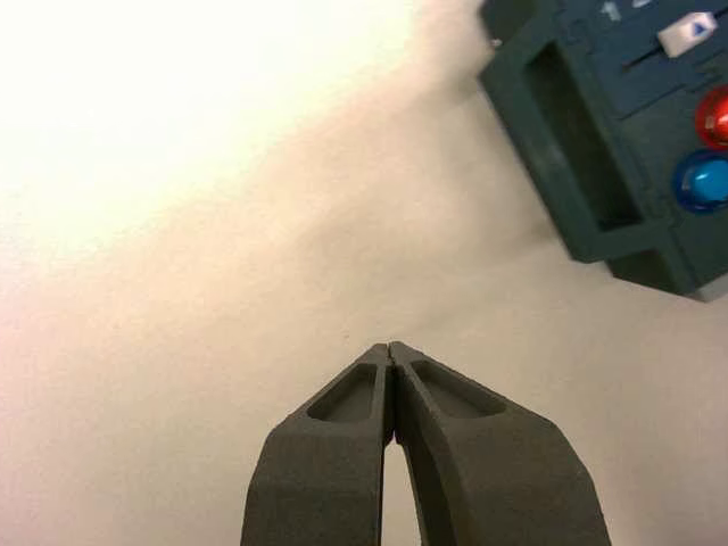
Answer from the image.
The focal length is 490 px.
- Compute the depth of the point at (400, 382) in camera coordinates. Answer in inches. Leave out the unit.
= 4.6
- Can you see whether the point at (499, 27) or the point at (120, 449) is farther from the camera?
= point at (120, 449)
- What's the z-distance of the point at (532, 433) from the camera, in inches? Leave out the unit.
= 3.2
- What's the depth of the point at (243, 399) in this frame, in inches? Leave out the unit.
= 14.3
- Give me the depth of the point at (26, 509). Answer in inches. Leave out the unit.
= 14.7
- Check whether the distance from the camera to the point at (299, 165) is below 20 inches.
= yes
